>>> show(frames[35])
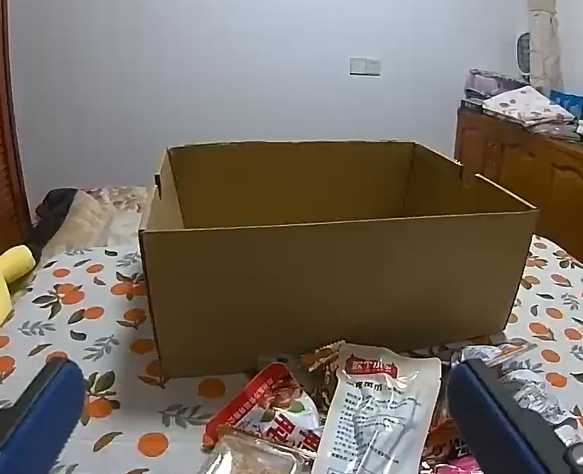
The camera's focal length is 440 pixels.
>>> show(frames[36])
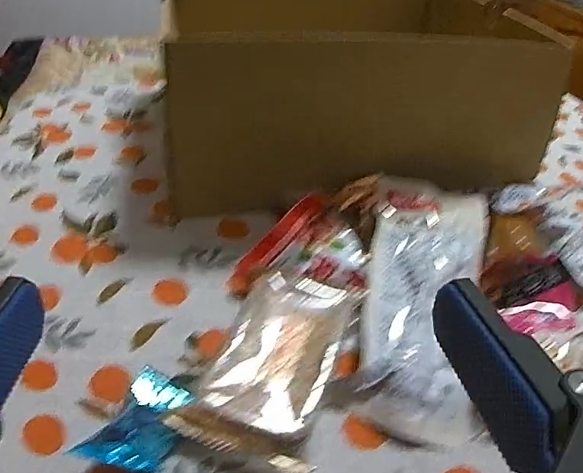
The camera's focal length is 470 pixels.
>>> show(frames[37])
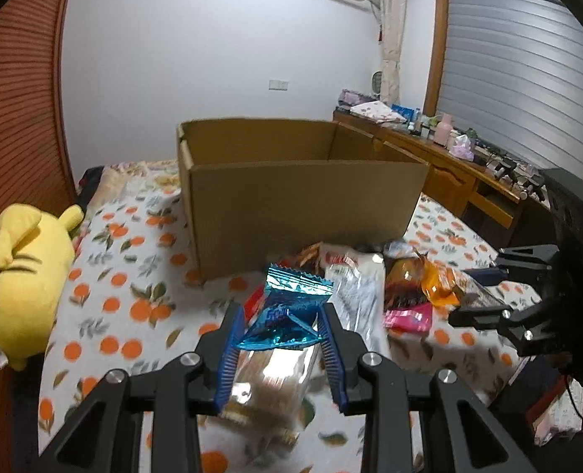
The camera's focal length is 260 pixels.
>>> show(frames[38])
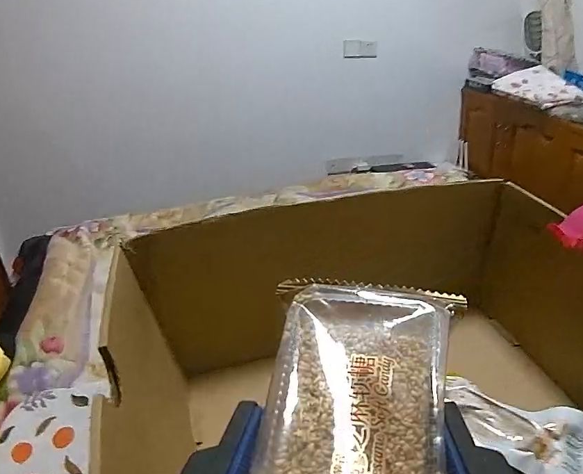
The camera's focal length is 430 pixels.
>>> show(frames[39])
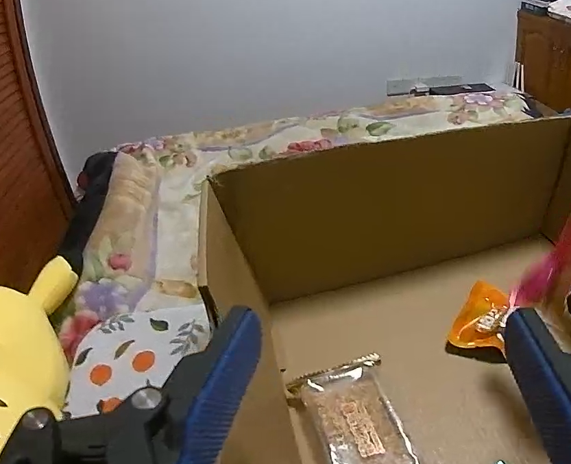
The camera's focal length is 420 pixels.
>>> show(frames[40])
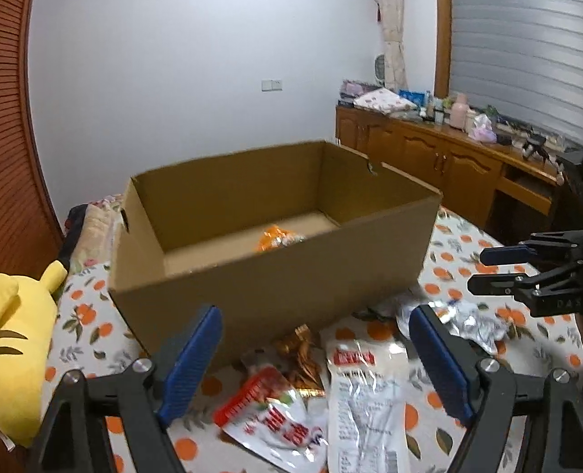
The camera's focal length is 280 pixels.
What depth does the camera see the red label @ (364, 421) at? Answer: 0.168 metres.
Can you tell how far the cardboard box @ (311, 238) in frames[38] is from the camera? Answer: 0.304 metres.
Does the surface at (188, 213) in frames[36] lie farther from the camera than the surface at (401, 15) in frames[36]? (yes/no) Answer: No.
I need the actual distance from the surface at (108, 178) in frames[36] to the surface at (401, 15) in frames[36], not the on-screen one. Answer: 0.365 metres.
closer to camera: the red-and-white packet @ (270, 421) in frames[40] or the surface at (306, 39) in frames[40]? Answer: The red-and-white packet @ (270, 421) in frames[40].
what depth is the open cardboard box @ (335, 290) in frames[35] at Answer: 0.302 metres.
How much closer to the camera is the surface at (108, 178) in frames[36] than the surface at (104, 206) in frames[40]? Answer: 0.685 metres.
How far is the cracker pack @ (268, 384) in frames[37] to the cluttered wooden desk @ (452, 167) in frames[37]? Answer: 1.576 metres.
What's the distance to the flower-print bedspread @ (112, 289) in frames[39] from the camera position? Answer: 0.688 metres.
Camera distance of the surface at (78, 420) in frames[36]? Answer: 0.188 metres.
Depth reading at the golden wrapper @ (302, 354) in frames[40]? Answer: 0.221 metres.
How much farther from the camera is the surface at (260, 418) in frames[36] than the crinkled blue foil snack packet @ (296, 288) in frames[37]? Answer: 0.052 metres.
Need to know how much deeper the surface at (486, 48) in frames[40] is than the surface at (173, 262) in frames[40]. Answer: 0.810 metres.
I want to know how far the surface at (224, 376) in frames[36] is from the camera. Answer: 0.195 metres.
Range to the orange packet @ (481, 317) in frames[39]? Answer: 0.270 metres.
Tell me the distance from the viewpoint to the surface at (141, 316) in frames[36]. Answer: 0.240 metres.
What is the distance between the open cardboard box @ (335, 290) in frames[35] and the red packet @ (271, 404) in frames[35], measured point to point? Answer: 0.089 metres.
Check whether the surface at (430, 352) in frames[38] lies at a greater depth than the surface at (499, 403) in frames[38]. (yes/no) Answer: No.
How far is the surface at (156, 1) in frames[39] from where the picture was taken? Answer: 1.646 metres.
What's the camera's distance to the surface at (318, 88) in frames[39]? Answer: 1.990 metres.
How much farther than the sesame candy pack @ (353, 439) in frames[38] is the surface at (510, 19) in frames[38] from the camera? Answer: 1.844 metres.
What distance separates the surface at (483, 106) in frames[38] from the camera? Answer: 1.945 metres.
